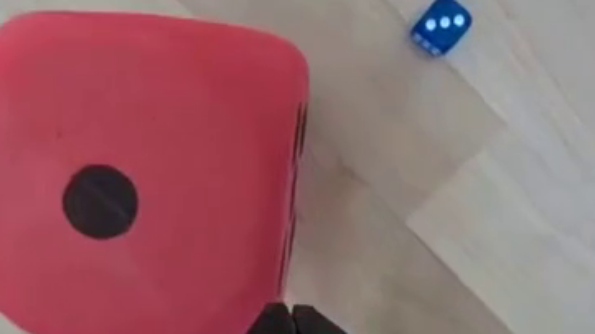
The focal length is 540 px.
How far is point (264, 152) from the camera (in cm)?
11.9
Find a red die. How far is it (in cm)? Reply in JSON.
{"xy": [132, 117], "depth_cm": 11.6}
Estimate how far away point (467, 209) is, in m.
0.187
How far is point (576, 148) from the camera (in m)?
0.178
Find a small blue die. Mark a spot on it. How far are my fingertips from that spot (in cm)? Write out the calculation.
Where the fingertips would meet: pixel (296, 328), depth ≈ 10.9 cm
Small blue die: pixel (442, 25), depth ≈ 16.4 cm
Forward = object depth − fingertip depth = 16.4 − 10.9 = 5.5 cm
Right of the fingertips ≈ 5.1 cm
Down from the fingertips ≈ -8.4 cm
Total distance = √(forward² + right² + down²) = √(5.5² + 5.1² + (-8.4)²) = 11.3 cm
